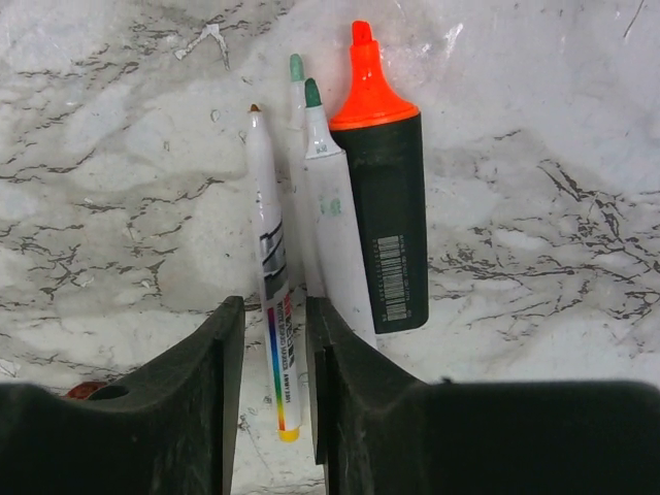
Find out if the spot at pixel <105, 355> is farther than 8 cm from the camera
Yes
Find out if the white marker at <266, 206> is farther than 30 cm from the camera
No
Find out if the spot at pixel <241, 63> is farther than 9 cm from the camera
Yes
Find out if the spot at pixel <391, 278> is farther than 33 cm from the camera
No
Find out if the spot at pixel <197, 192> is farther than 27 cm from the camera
No
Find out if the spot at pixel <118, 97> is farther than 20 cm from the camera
No
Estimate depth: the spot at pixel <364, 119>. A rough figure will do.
~13 cm
